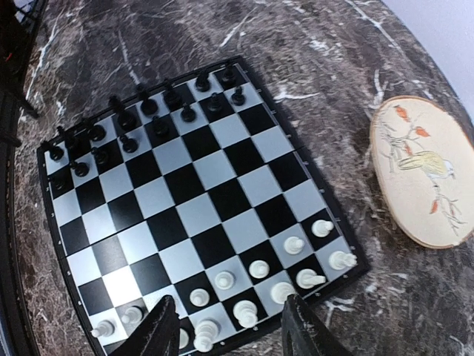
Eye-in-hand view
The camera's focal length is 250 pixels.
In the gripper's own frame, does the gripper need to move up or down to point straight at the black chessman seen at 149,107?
The gripper should go up.
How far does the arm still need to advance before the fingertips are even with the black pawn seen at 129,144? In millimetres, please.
Around 170mm to go.
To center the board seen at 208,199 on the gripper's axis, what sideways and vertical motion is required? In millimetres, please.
It's 21mm left and 30mm down.
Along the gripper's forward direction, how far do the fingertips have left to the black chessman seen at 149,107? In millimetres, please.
197mm forward.
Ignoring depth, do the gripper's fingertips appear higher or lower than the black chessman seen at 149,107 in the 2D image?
The gripper's fingertips are lower in the 2D image.
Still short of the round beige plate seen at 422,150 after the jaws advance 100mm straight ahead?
Yes.
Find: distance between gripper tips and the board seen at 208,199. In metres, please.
Around 0.143m, I'd say.
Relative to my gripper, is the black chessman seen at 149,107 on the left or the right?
For the black chessman seen at 149,107, it's left.
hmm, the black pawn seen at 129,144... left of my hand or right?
The answer is left.
